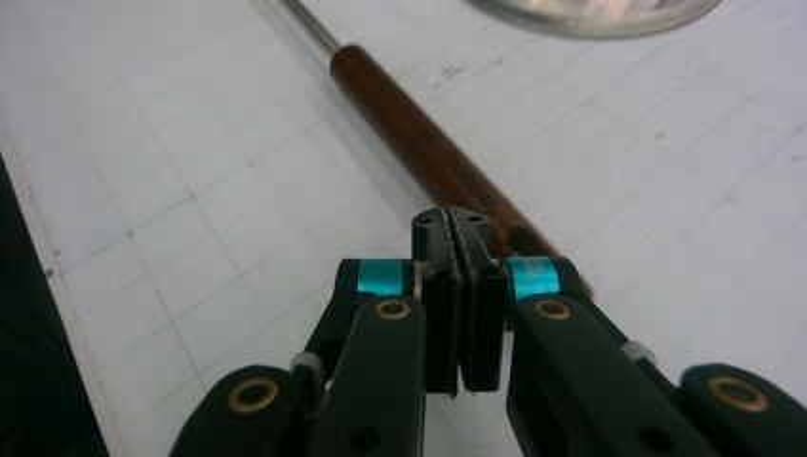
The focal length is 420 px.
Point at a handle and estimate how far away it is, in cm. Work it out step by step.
Location: (429, 157)
Edge pixels: (416, 182), (455, 145)
Size in pixels = sqrt((455 - 416)**2 + (182 - 145)**2) = 54 px
Actual size ~ 1.8 cm
Distance = focal length * actual size / size in pixels = 420 * 1.8 / 54 = 14.0 cm
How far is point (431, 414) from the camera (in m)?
0.11
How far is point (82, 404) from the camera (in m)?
0.12
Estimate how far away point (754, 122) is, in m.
0.15
